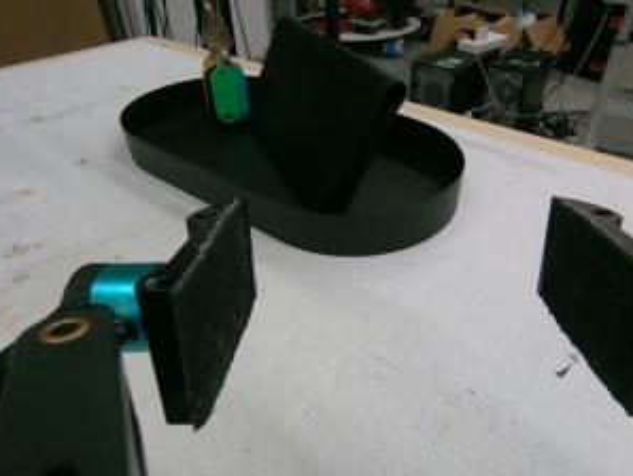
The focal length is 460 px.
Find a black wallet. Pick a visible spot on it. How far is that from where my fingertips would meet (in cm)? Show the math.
Where the fingertips would meet: pixel (397, 281), depth: about 11.2 cm
Black wallet: pixel (328, 100), depth: about 31.5 cm
Forward = object depth - fingertip depth = 31.5 - 11.2 = 20.3 cm
Right of the fingertips: about -3.1 cm
Down from the fingertips: about -11.1 cm
Distance = sqrt(forward^2 + right^2 + down^2) = sqrt(20.3^2 + (-3.1)^2 + (-11.1)^2) = 23.3 cm
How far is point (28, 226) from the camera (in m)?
0.301
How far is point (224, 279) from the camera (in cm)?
9.2
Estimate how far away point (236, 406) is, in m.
0.198
